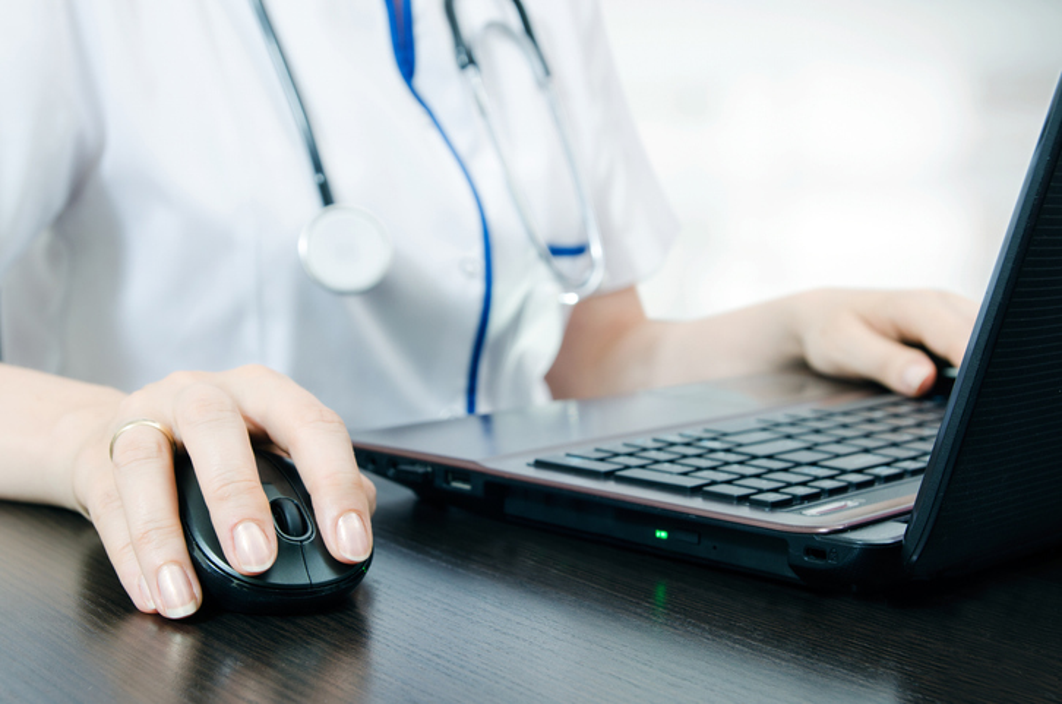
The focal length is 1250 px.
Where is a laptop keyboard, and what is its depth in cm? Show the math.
Location: (773, 452)
Endpoints: (533, 464), (934, 438)
Size in pixels = √((934 - 533)² + (464 - 438)²) = 402 px
Real size ≈ 16.1 cm
Distance from the camera = focal length × real size / size in pixels = 1250 × 16.1 / 402 = 50.1 cm
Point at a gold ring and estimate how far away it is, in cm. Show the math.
Location: (144, 423)
Endpoints: (111, 436), (170, 432)
Size in pixels = √((170 - 111)² + (436 - 432)²) = 59 px
Real size ≈ 2.1 cm
Distance from the camera = focal length × real size / size in pixels = 1250 × 2.1 / 59 = 44.5 cm
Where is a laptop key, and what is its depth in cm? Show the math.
Location: (661, 480)
Endpoints: (613, 474), (705, 483)
Size in pixels = √((705 - 613)² + (483 - 474)²) = 92 px
Real size ≈ 3.4 cm
Distance from the camera = focal length × real size / size in pixels = 1250 × 3.4 / 92 = 46.2 cm
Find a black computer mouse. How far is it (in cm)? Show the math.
Location: (293, 553)
Endpoints: (177, 489), (343, 597)
Size in pixels = √((343 - 177)² + (597 - 489)²) = 198 px
Real size ≈ 6.4 cm
Distance from the camera = focal length × real size / size in pixels = 1250 × 6.4 / 198 = 40.4 cm
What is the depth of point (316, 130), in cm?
76.5
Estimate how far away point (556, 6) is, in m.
0.946
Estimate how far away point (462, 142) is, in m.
0.836
